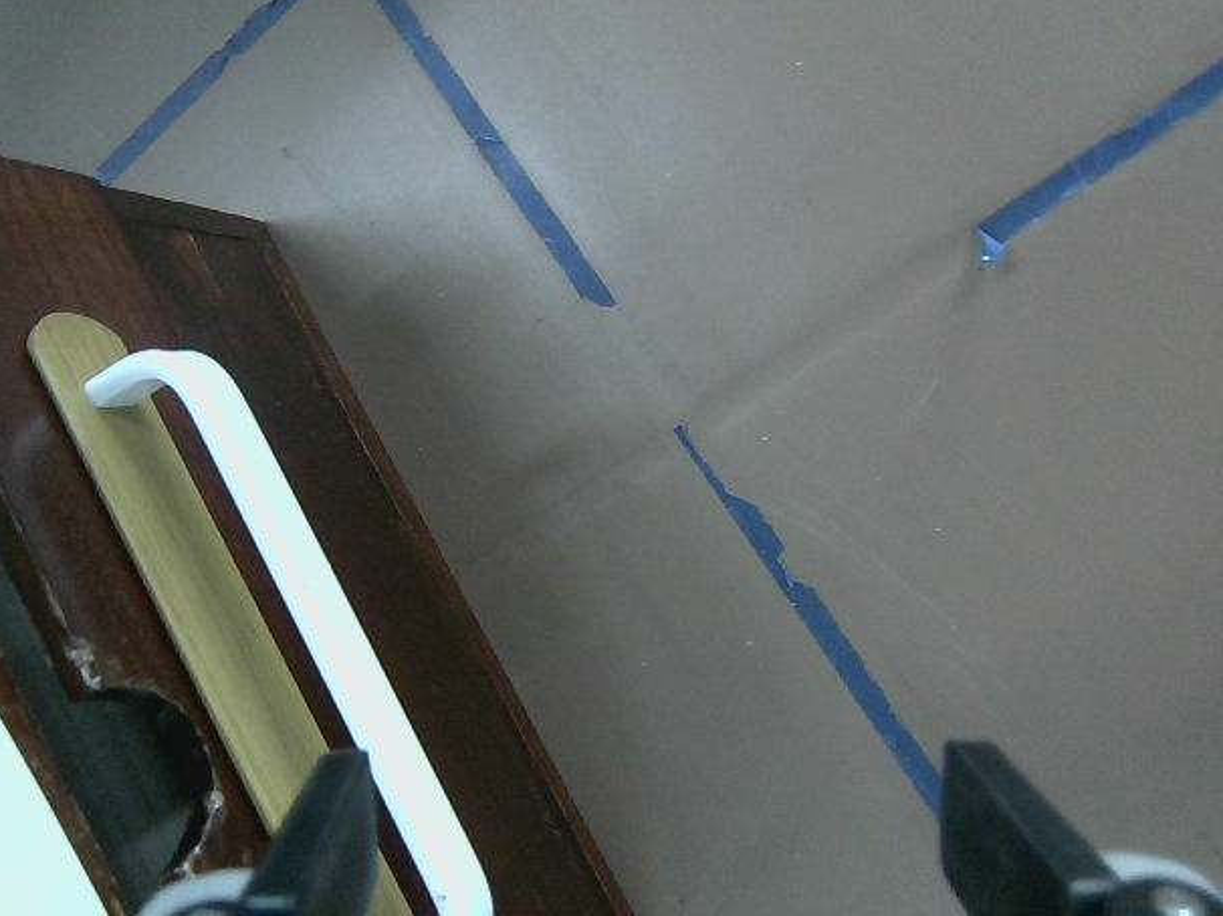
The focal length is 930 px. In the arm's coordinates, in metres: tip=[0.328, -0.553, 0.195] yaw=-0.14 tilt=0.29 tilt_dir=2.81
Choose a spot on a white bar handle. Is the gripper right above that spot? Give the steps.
White bar handle: pixel (430, 830)
Going straight down, the gripper lands at: (765, 568)
Offset right in the image ≈ -0.060 m
Offset up in the image ≈ -0.034 m
Image right, in the arm's axes = (cos(yaw), sin(yaw)) = (cos(-0.14), sin(-0.14)) = (0.990, -0.140)
Image up, in the arm's axes = (-sin(yaw), cos(yaw)) = (0.140, 0.990)
Move = offset right × image right + offset up × image up = -0.060 × (0.990, -0.140) + (-0.034) × (0.140, 0.990) = (-0.064, -0.025) m
New position = tip + move = (0.328, -0.553) + (-0.064, -0.025) = (0.264, -0.578) m
Length of the move = √((-0.064)² + (-0.025)²) = 0.069 m
Lined up (within 0.02 m)? 0.069 ≥ 0.02, so no
